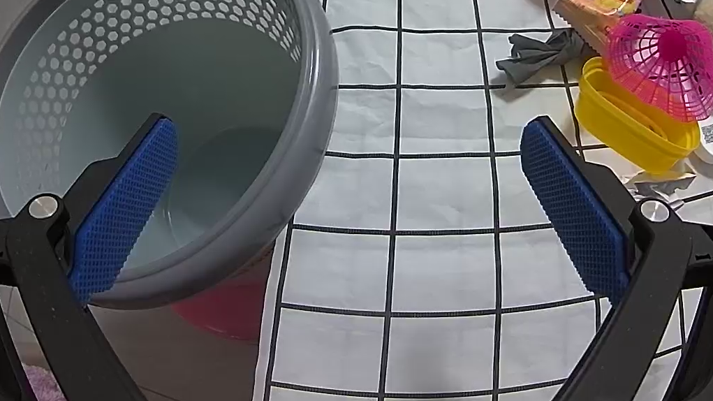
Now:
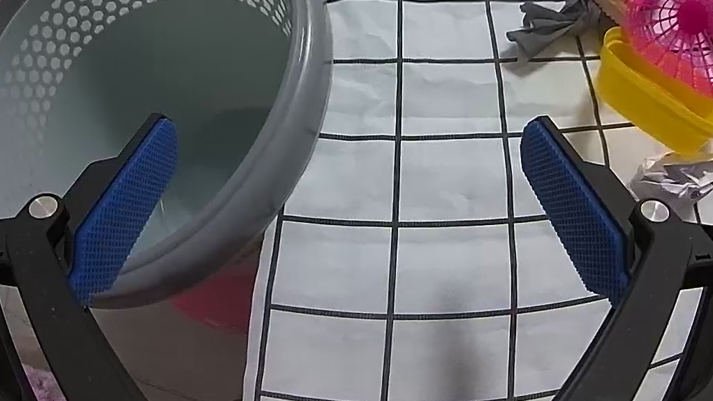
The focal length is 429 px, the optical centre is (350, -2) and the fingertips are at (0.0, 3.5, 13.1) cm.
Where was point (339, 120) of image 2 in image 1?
[343, 140]
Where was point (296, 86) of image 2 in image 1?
[306, 108]
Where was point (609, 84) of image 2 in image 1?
[587, 110]
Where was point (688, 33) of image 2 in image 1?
[668, 61]
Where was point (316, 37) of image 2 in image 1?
[324, 64]
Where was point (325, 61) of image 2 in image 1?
[332, 86]
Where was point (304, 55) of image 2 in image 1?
[313, 80]
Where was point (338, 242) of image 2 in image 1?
[341, 248]
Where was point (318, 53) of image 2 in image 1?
[325, 79]
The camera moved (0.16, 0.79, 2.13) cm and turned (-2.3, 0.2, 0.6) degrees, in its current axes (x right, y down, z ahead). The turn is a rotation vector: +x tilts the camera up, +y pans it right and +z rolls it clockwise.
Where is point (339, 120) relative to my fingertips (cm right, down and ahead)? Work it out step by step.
Match in image 1: (343, 140)
Lens distortion: small
With the camera's turn undone = (343, 140) rotated by (2.3, -0.2, -0.6) degrees = (343, 121)
Shift in x = 343 - 339 = 4 px, too small to triangulate
Depth by eye ≈ 18.7 cm
Right of the camera ≈ -0.5 cm
Down from the camera ≈ 5.5 cm
From the fingertips = (right, down, depth) - fingertips = (-0.5, 5.5, 18.7) - (0.0, 3.5, 13.1) = (-0.5, 2.0, 5.6) cm
Would the fingertips close on that exact spot? no
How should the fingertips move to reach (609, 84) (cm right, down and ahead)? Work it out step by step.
Match in image 1: (587, 110)
Lens distortion: too large to triangulate
Depth by eye ≈ 14.2 cm
Right of the camera ≈ 10.1 cm
Down from the camera ≈ 3.3 cm
From the fingertips = (right, down, depth) - fingertips = (10.1, 3.3, 14.2) - (0.0, 3.5, 13.1) = (10.1, -0.2, 1.1) cm
Would the fingertips close on that exact spot? no
